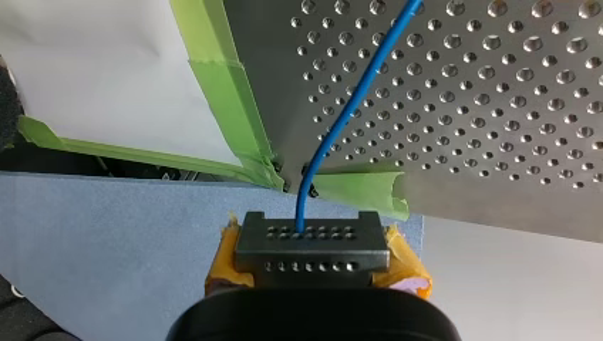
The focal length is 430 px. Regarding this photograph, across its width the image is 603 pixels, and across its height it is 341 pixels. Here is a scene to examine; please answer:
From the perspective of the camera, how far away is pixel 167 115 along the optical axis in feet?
1.28

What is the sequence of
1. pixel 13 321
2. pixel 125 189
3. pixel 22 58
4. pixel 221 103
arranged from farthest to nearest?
pixel 13 321, pixel 125 189, pixel 22 58, pixel 221 103

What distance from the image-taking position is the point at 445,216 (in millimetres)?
375

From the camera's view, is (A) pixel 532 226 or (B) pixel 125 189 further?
(B) pixel 125 189

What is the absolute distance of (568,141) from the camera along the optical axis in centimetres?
27.0

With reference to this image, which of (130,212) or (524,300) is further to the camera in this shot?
(524,300)

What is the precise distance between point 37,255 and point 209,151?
379mm

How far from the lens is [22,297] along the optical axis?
0.73 metres

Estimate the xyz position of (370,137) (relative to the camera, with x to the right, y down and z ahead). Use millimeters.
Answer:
(51, -34, 323)

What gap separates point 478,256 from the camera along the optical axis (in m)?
0.50

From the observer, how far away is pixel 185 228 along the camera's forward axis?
510mm

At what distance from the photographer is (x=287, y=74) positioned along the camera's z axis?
0.30 meters

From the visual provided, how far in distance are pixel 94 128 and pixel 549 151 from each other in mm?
424

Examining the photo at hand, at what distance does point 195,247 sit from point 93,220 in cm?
13.2

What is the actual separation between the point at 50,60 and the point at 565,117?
420mm

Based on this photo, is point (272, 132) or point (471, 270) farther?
point (471, 270)

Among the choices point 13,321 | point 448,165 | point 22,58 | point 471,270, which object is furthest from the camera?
point 13,321

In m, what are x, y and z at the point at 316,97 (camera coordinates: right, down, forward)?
(0.009, -0.061, 0.306)

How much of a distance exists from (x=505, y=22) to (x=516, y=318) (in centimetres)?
49.8

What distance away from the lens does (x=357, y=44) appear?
0.852ft

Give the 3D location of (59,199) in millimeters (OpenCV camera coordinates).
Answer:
(-295, 21, 518)

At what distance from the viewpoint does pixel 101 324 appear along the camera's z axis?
752mm

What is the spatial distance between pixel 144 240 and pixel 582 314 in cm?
55.4
